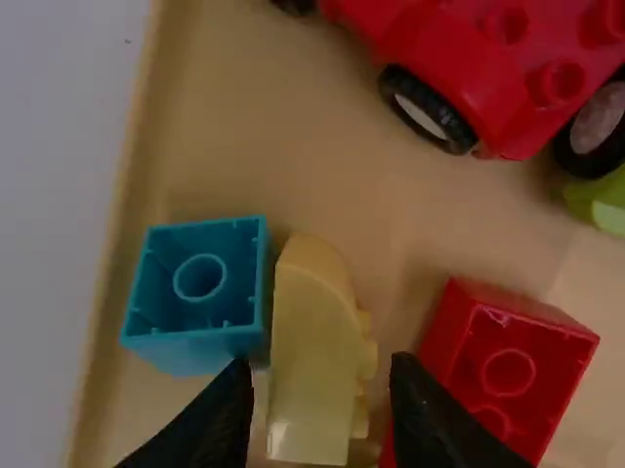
width of the teal block at column 200, row 278 in scene (cm): 3.1
the red block at column 508, row 362 → the red car at column 479, row 68 length (cm): 7.1
the red block at column 508, row 362 camera range (cm): 9.7
